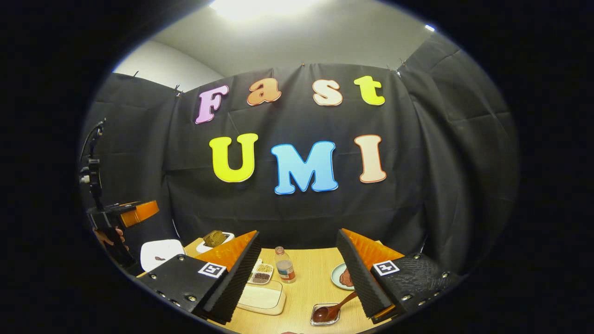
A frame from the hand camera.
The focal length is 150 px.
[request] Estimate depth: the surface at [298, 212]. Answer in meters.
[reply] 0.832 m.
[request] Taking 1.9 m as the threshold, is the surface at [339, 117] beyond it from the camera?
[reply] Nope.
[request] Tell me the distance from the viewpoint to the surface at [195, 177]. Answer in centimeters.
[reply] 83.7 cm.
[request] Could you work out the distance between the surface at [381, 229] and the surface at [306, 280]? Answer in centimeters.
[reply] 57.6 cm.
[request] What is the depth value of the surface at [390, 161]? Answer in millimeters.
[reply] 797 mm.
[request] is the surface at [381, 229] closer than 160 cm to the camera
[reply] Yep.
